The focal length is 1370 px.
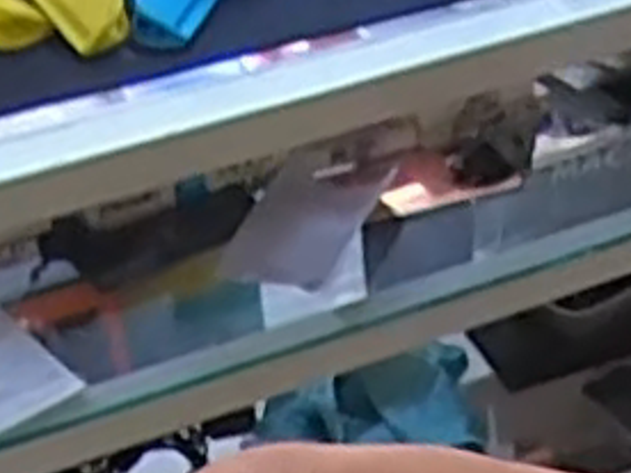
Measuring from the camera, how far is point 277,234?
2.741ft

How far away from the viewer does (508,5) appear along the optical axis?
63.2cm

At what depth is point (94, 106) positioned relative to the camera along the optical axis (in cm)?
58.6

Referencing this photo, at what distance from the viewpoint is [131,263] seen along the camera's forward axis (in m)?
0.84

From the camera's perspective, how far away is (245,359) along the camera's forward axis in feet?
2.46

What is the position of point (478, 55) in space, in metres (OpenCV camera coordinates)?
(0.074, -0.082, 0.619)

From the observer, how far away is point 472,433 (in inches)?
39.85

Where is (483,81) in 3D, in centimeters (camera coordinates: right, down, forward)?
(7.8, -7.2, 63.5)

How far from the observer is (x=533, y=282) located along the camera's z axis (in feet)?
2.63

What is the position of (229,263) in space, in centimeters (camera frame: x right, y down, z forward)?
(-5.1, 1.6, 82.3)

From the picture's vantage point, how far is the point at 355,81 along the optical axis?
59.8 cm

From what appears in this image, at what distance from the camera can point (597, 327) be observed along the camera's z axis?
107.5 centimetres

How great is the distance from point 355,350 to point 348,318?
0.073 ft
